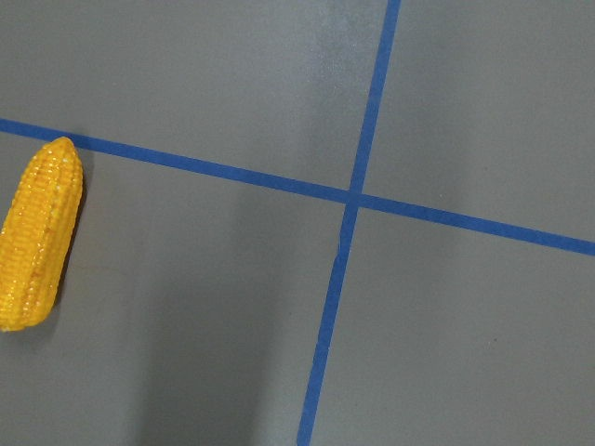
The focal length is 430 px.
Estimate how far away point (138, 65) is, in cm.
34.0
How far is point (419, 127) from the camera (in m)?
0.34
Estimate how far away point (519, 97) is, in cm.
33.8
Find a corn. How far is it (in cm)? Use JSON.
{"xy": [35, 234], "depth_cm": 28.6}
